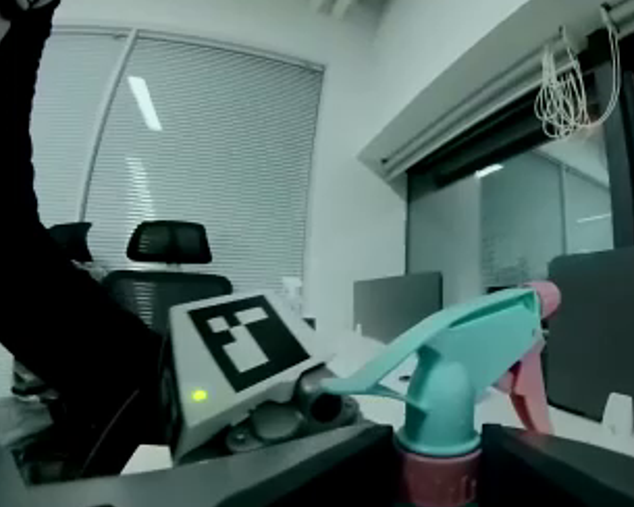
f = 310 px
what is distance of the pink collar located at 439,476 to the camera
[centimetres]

Around 8.0 cm.

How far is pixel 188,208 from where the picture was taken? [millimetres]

That's 1662 mm.

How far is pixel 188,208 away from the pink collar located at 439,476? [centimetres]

My estimate is 175.3 cm.

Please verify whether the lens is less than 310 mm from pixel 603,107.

nope

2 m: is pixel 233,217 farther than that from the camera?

nope

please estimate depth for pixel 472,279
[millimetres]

About 1525 mm from the camera.

